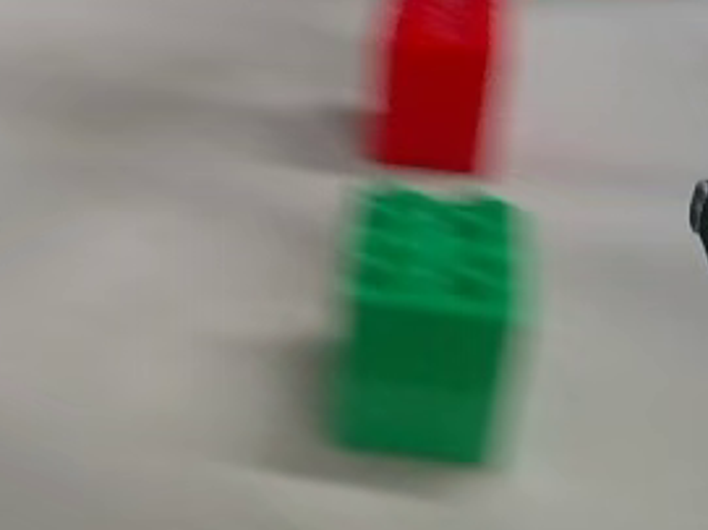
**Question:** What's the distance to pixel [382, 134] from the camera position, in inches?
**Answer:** About 10.0 in.

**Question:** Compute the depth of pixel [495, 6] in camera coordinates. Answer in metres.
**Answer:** 0.247 m.

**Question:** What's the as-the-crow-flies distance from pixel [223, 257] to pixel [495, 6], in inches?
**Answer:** roughly 3.5 in

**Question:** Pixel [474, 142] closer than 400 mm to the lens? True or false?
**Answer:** True.

